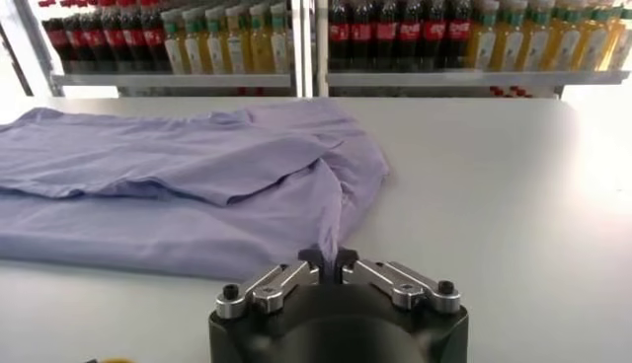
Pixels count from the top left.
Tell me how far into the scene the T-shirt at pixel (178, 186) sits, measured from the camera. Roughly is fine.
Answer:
0.31 m
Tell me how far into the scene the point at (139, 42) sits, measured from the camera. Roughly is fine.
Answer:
1.08 m
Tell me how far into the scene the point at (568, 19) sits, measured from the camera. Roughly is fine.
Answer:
0.90 m
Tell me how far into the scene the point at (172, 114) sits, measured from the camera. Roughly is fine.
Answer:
0.53 m
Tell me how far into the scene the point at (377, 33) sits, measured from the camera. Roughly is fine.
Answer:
0.98 m
